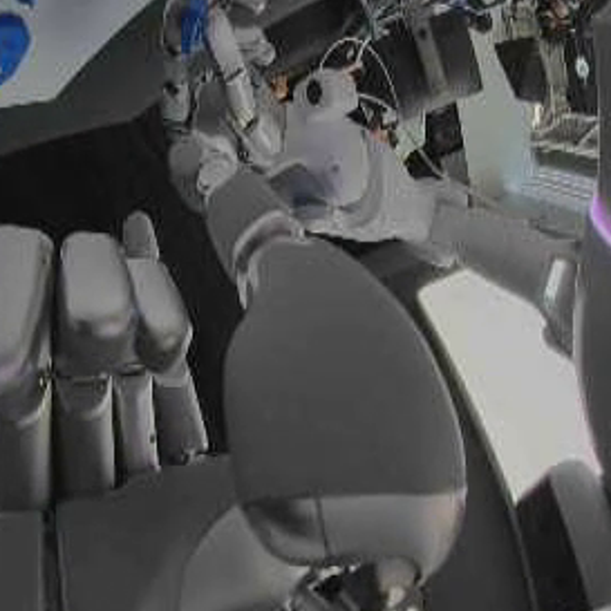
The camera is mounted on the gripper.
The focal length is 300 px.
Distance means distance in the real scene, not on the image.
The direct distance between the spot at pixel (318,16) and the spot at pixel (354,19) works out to 6.5 inches.
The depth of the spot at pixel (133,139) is 40.1 inches.
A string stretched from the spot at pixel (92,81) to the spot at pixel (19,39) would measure 8.2 inches.
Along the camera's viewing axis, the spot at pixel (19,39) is 4.0 inches out.
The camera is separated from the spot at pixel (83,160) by 28.7 inches.
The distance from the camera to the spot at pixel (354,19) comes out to 41.3 inches.
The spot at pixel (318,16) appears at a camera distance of 43.4 inches.
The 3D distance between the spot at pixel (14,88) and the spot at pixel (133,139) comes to 41.1 inches.
